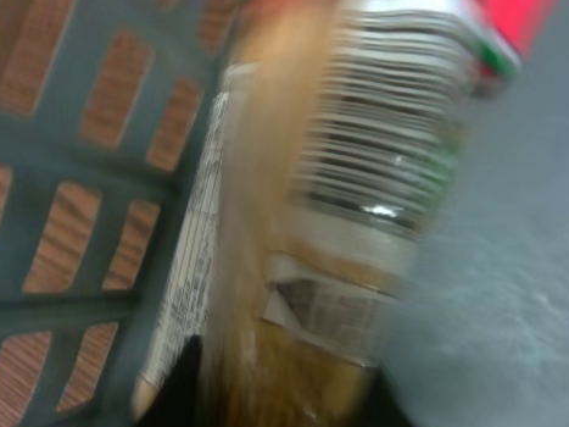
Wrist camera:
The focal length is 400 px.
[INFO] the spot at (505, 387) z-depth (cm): 11.4
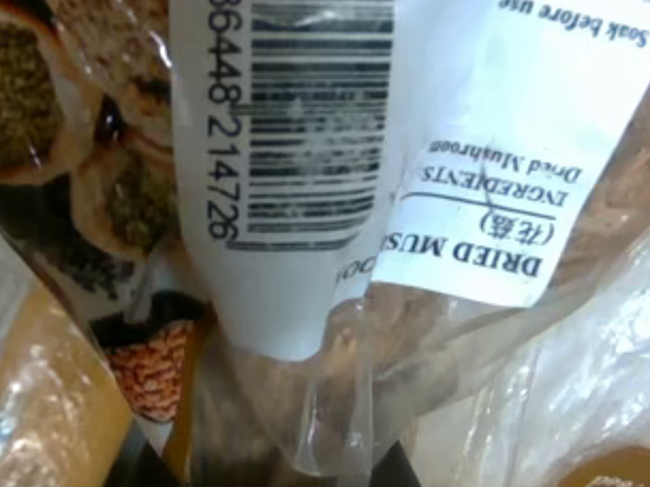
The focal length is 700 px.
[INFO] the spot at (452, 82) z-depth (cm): 7.6
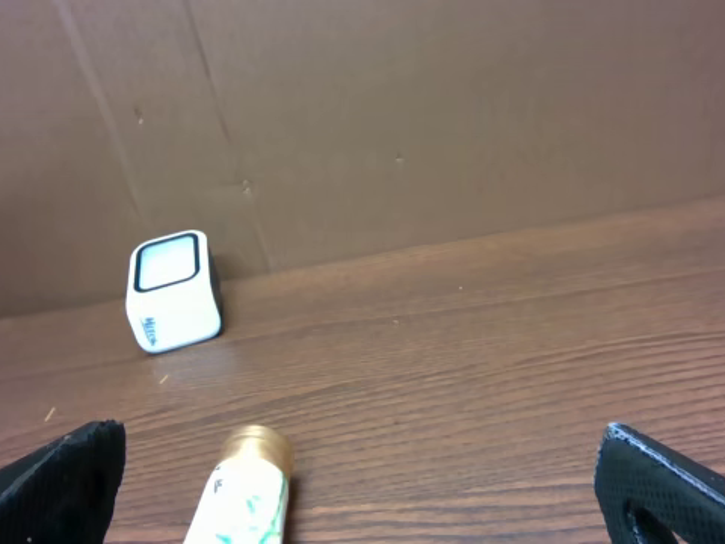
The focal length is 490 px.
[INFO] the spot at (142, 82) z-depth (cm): 57.1
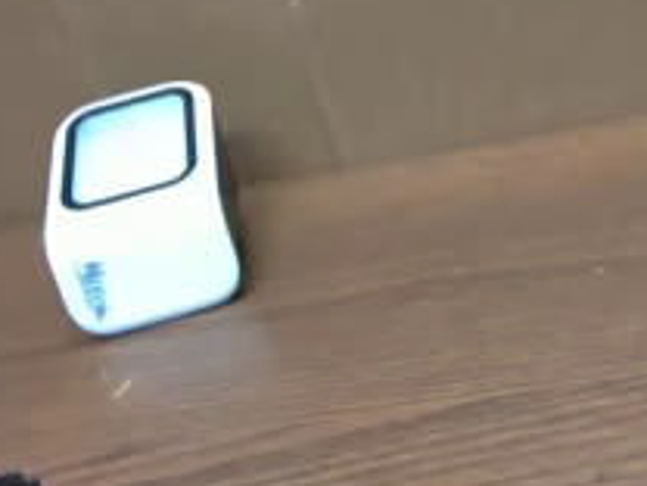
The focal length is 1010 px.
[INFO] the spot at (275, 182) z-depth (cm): 68.6
